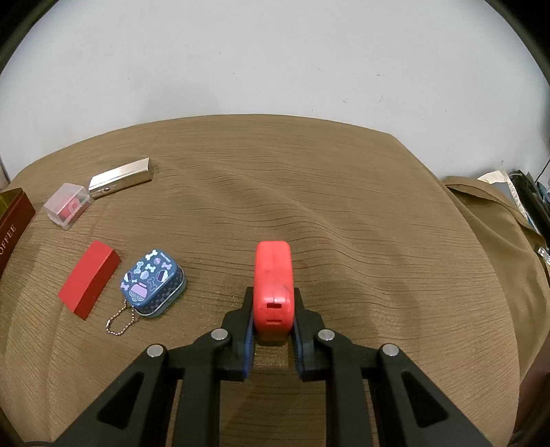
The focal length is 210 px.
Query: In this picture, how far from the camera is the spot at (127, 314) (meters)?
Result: 0.107 meters or so.
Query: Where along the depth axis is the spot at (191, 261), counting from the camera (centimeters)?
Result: The spot at (191, 261) sits about 13.9 centimeters away.
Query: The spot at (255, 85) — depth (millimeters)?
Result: Estimated at 315 millimeters.
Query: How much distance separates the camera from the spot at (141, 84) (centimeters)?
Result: I'd estimate 28.0 centimeters.
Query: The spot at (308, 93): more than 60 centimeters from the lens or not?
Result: No.
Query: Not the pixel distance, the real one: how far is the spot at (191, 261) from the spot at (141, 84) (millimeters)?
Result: I get 403 millimeters.
